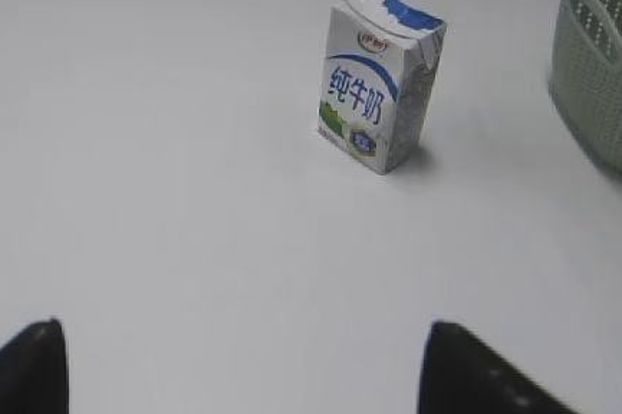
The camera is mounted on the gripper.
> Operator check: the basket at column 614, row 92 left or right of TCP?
right
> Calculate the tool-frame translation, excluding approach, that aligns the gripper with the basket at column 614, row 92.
right 245 millimeters, down 37 millimeters
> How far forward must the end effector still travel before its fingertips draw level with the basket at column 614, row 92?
350 millimeters
